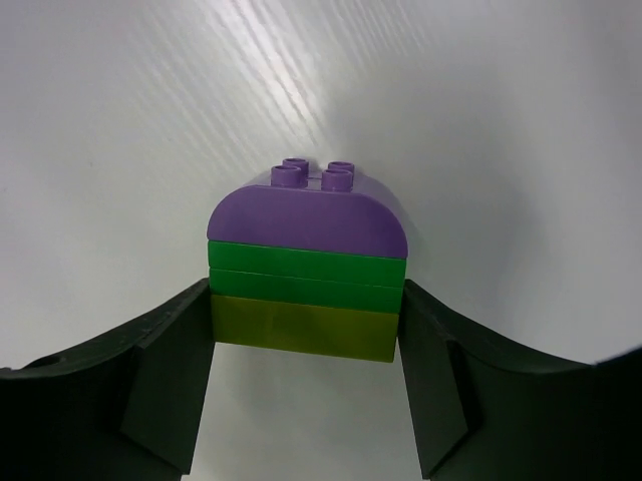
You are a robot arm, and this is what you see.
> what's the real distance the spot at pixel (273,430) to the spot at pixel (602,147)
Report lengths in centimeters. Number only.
18.5
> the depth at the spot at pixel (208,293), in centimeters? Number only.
13.8
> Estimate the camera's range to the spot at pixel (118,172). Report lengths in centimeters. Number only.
15.7
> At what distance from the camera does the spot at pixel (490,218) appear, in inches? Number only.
6.0
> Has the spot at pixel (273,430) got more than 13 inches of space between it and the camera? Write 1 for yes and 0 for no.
0
